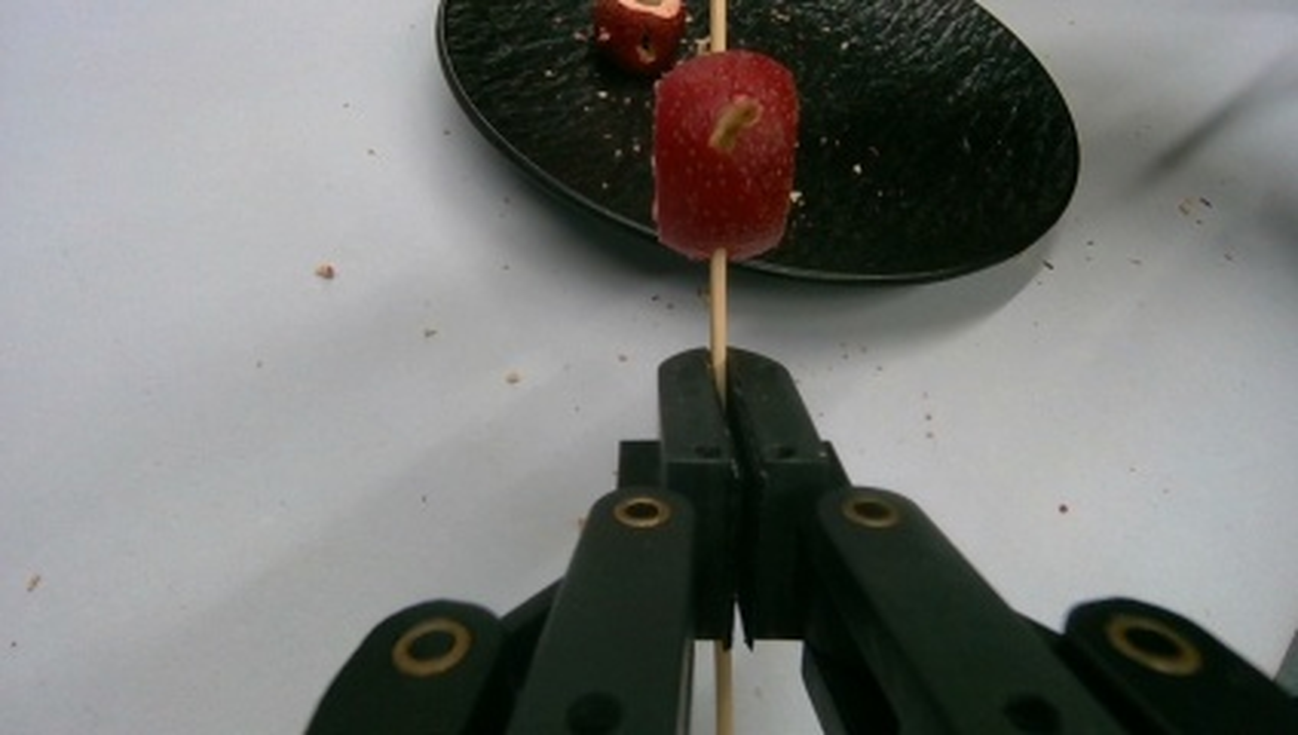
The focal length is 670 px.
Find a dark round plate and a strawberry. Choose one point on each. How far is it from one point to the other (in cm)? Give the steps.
Dark round plate: pixel (935, 185), depth ≈ 20.3 cm
Strawberry: pixel (727, 96), depth ≈ 7.9 cm
Difference across the image ≈ 8.2 cm
Depth difference = 20.3 − 7.9 = 12.4 cm
Total distance = √(difference across the image² + depth difference²) = √(8.2² + 12.4²) = 14.9 cm
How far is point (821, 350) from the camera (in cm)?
17.6
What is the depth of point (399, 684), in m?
0.052
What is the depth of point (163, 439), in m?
0.136
